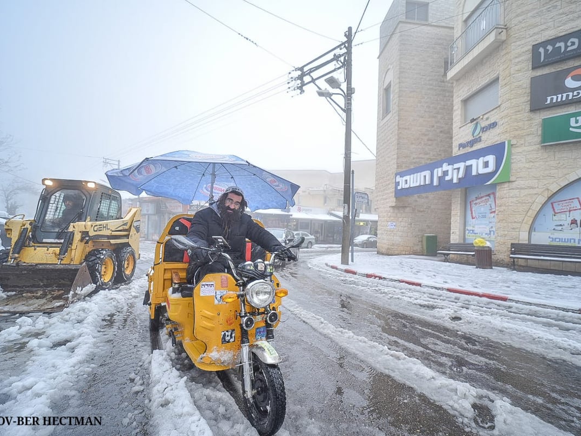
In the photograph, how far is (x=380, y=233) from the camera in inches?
670

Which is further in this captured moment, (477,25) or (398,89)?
(398,89)

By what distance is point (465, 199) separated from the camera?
1251cm

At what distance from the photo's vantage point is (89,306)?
4.84 m

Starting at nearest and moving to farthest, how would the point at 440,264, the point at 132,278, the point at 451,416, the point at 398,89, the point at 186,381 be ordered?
the point at 451,416 → the point at 186,381 → the point at 132,278 → the point at 440,264 → the point at 398,89

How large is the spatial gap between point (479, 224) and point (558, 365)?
989cm

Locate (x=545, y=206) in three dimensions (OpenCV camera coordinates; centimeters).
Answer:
(872, -38, 933)

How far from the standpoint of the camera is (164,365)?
117 inches

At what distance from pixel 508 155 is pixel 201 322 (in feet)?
38.9

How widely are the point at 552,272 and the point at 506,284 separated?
125 inches

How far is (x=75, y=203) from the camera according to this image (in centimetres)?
672

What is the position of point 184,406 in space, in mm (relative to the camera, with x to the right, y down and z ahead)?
(-847, 1519, 2285)

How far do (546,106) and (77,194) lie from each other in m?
14.3

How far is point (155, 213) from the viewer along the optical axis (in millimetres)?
30386

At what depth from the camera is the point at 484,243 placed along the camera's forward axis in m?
9.94

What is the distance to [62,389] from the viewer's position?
2566mm

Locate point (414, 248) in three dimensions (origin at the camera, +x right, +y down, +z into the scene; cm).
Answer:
(694, 169, 1546)

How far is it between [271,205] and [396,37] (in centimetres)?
1332

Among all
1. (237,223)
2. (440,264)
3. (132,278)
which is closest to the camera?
(237,223)

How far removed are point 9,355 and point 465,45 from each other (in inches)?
722

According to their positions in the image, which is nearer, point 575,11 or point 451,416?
point 451,416

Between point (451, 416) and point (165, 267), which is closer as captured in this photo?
point (451, 416)

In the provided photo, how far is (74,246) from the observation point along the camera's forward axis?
5.56 m
